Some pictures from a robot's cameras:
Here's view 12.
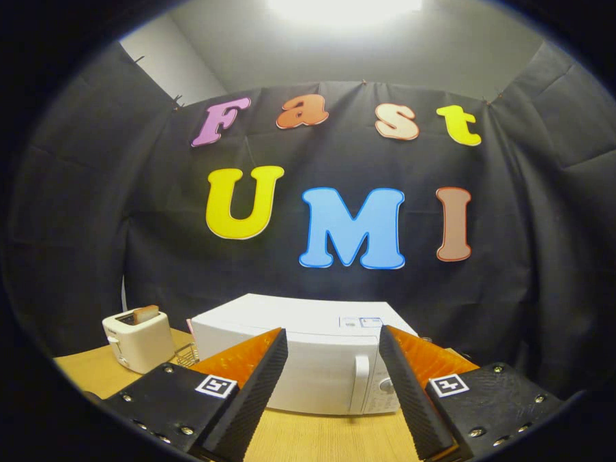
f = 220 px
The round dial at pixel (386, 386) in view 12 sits 268 mm from the camera.
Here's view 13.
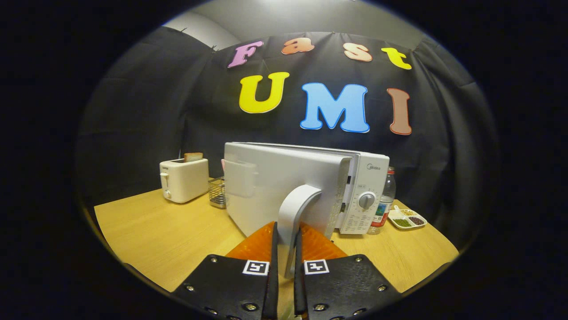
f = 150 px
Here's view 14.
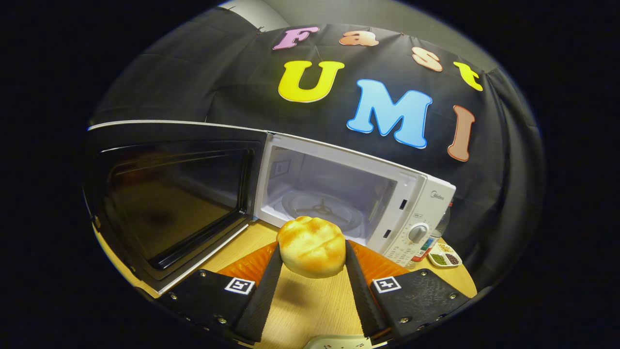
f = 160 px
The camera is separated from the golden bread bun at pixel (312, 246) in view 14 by 122 mm.
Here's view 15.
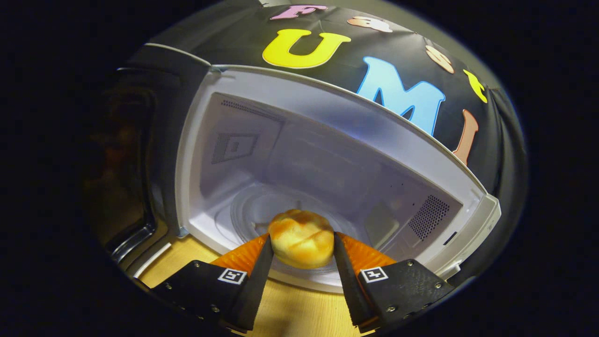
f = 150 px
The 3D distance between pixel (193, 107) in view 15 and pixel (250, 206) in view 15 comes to 206 mm.
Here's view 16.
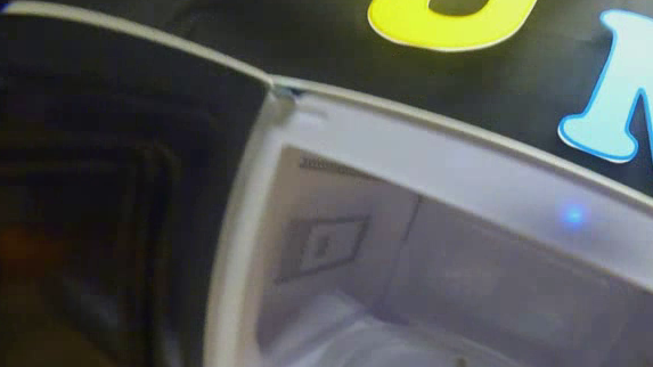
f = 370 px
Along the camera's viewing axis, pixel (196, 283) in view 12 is 734 mm out.
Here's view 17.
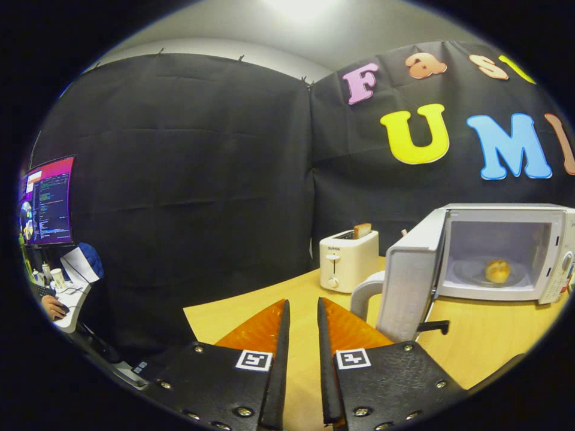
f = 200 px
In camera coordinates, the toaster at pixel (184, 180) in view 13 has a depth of 410 mm.
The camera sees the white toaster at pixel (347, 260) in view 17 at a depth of 446 mm.
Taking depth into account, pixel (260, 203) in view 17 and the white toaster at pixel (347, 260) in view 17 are 556 mm apart.
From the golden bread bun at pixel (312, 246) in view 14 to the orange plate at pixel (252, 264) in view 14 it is 52 mm.
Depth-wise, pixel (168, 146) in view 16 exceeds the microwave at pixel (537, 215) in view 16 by 45 mm.
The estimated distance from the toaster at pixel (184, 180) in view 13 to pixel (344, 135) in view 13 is 685 mm.
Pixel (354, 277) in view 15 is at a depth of 64 mm.
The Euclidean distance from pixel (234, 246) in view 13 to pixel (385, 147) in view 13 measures 727 mm.
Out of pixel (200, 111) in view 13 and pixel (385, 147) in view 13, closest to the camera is pixel (385, 147) in view 13.
